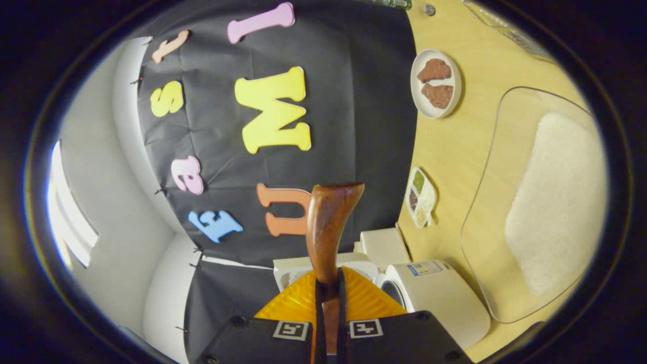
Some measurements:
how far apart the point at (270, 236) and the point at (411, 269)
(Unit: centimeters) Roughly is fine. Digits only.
75

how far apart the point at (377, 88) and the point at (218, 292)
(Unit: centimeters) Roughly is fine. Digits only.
137

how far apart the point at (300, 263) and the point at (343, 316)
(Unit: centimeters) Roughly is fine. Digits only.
27

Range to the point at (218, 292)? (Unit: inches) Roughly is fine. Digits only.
31

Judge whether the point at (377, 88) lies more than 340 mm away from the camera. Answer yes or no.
yes

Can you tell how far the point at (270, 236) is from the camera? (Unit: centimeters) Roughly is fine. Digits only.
88

